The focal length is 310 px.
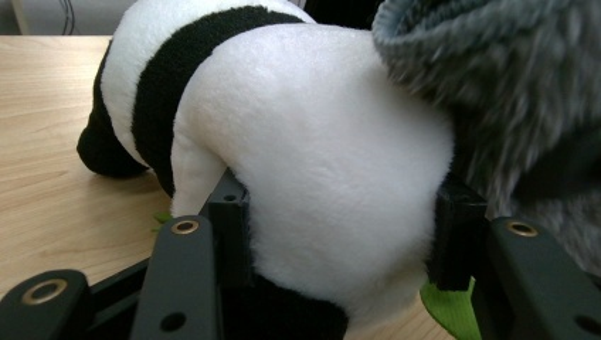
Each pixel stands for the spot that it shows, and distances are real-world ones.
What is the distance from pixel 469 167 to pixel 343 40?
59 mm

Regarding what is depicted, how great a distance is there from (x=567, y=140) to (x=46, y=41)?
1.325 ft

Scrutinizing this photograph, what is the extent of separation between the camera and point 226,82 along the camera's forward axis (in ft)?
0.268

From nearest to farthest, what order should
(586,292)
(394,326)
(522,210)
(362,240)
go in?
(586,292), (362,240), (522,210), (394,326)

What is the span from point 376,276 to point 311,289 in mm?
17

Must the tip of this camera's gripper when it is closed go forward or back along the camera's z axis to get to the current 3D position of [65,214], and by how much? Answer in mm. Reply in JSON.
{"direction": "forward", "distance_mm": 76}

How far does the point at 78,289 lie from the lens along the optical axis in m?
0.057

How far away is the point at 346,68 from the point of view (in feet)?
0.267

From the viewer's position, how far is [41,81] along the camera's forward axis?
0.851 feet

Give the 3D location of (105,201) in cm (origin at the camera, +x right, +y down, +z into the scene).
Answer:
(-12.8, 2.2, 20.2)

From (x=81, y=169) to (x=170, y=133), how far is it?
0.497 feet

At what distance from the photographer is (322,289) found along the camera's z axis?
0.080m

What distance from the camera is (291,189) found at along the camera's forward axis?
77 millimetres

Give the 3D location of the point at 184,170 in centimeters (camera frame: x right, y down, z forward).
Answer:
(-3.5, 0.0, 9.5)

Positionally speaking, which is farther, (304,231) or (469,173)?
(469,173)

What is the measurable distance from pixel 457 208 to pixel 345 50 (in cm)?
5.0

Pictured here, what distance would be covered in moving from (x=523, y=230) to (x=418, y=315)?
0.177 meters

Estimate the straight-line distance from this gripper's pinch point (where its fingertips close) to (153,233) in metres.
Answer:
0.140

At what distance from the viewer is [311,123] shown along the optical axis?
3.05 inches

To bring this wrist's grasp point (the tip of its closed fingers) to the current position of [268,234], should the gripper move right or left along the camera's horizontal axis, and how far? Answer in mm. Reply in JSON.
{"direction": "left", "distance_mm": 19}

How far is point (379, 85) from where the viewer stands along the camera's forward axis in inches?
3.19

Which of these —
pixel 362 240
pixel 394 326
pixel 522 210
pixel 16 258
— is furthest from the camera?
pixel 394 326

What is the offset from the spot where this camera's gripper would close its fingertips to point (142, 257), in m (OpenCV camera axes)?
(-0.106, 0.047, 0.073)

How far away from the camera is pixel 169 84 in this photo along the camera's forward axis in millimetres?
100

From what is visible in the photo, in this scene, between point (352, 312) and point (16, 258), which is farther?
point (16, 258)

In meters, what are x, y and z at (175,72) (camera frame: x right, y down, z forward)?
(-0.040, -0.031, 0.098)

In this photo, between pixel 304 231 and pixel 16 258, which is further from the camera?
pixel 16 258
